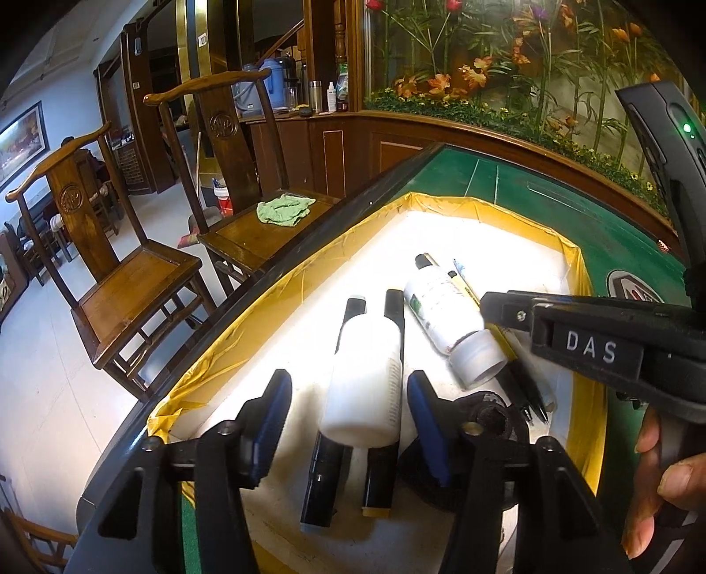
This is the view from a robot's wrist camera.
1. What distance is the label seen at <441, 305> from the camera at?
Somewhere near 15.1 cm.
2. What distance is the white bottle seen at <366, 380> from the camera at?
Somewhere near 10.9 cm.
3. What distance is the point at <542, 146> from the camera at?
Somewhere near 83.0 cm.
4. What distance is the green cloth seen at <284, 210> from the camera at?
Somewhere near 82.3 cm.
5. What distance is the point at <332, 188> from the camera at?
Somewhere near 139.7 cm.
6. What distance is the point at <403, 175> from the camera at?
Somewhere near 35.5 cm.
